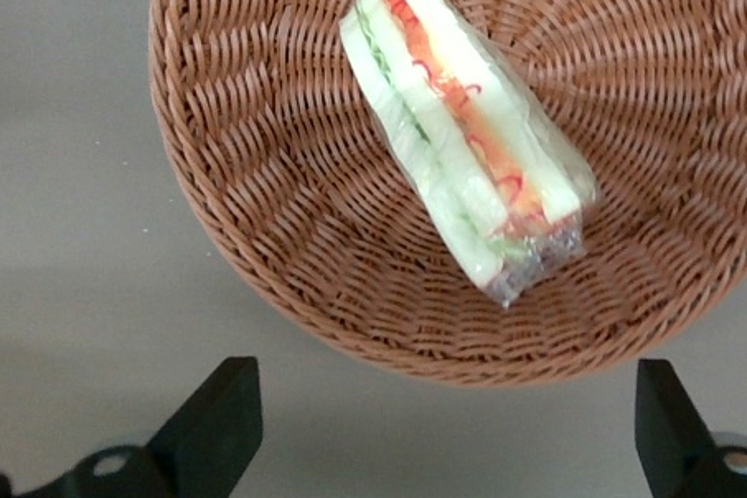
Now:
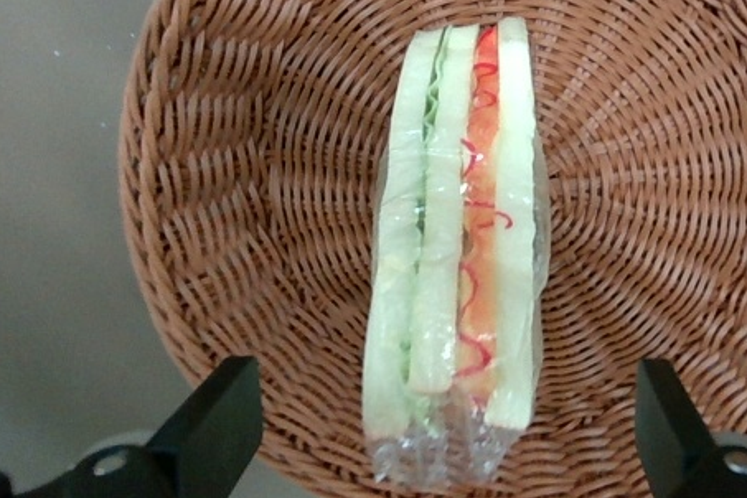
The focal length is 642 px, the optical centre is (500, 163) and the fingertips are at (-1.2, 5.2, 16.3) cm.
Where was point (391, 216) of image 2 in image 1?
[401, 145]
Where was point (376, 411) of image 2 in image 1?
[472, 266]
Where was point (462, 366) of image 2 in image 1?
[508, 198]
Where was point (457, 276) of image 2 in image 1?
[469, 148]
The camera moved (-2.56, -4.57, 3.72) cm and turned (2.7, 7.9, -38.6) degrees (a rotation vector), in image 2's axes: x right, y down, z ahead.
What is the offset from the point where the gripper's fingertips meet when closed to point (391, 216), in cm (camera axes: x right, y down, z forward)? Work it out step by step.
Same point in image 1: (401, 145)
Lens distortion: small
Corrected for the turn = (401, 145) rotated by (-2.7, -7.9, 38.6) degrees = (339, 84)
Parallax in y = 84 - 216 = -132 px
Pixels from centre = 84 - 163 = -79 px
Depth = (focal length * move down - pixels from centre * move ahead) / parallax = (642 * (-4.57) - (-79) * 3.72) / (-132) = (-2933.94 - (-293.88)) / (-132) = -2640.06 / (-132) = 20.0 cm
Right of the camera = (x - centre x) * depth / focal length = (391 - 500) * 20.0 / 642 = -3.4 cm
Down from the camera = (y - centre y) * depth / focal length = (216 - 163) * 20.0 / 642 = 1.7 cm
Offset = (right, down, depth) - fingertips = (-3.4, 1.7, 20.0) - (-1.2, 5.2, 16.3) = (-2.2, -3.5, 3.7) cm
If I closed now, would that point be between the fingertips? no
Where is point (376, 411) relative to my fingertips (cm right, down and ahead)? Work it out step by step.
Same point in image 1: (472, 266)
Lens distortion: small
Corrected for the turn = (472, 266) rotated by (-2.7, -7.9, 38.6) degrees = (318, 227)
Parallax in y = 227 - 411 = -184 px
Pixels from centre = 227 - 163 = 64 px
Depth = (focal length * move down - pixels from centre * move ahead) / parallax = (642 * (-4.57) - 64 * 3.72) / (-184) = (-2933.94 - 238.08) / (-184) = -3172.02 / (-184) = 17.2 cm
Right of the camera = (x - centre x) * depth / focal length = (376 - 500) * 17.2 / 642 = -3.3 cm
Down from the camera = (y - centre y) * depth / focal length = (411 - 163) * 17.2 / 642 = 6.6 cm
Offset = (right, down, depth) - fingertips = (-3.3, 6.6, 17.2) - (-1.2, 5.2, 16.3) = (-2.1, 1.4, 0.9) cm
If I closed now, would that point be between the fingertips? maybe
